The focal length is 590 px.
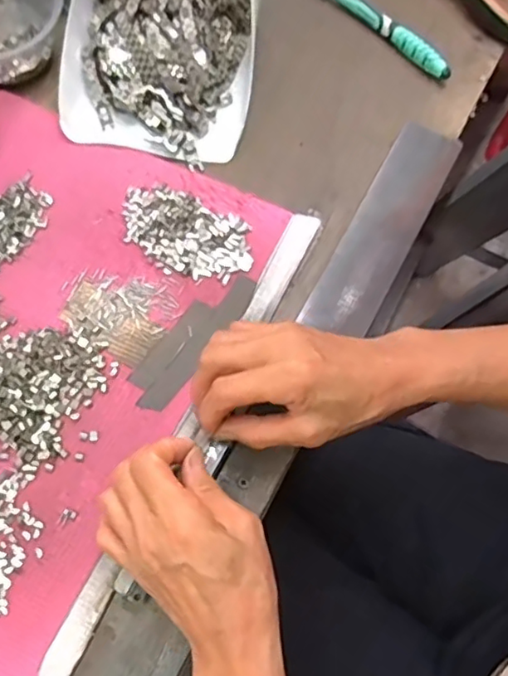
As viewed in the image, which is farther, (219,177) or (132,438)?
(219,177)

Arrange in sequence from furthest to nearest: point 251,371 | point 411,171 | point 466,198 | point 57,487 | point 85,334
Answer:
point 466,198
point 411,171
point 85,334
point 57,487
point 251,371

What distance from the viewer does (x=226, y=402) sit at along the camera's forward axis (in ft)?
1.112

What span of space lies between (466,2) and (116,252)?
377 millimetres

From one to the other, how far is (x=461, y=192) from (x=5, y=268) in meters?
0.758

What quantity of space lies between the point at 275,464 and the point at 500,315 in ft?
1.214

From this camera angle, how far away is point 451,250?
1155 mm

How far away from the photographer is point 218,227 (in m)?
0.454

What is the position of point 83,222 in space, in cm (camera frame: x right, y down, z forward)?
(-13.4, -8.9, 45.9)

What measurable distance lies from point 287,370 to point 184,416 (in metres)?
0.100

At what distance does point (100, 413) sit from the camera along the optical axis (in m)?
0.397

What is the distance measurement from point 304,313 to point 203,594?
22.2 cm

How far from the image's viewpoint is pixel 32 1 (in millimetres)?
525

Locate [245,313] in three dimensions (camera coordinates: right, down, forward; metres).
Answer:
(-0.007, -0.017, 0.435)

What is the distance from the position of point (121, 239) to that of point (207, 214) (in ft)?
0.223

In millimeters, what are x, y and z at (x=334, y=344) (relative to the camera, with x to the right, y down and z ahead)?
(46, 5, 352)

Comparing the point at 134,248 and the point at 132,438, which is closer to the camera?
the point at 132,438

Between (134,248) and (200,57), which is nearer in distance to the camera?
(134,248)

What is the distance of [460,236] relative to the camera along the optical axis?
110.3cm

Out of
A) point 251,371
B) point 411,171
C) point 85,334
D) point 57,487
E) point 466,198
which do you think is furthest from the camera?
point 466,198

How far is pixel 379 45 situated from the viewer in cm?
54.9

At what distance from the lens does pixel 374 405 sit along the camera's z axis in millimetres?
351

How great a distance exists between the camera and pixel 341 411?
34.2cm
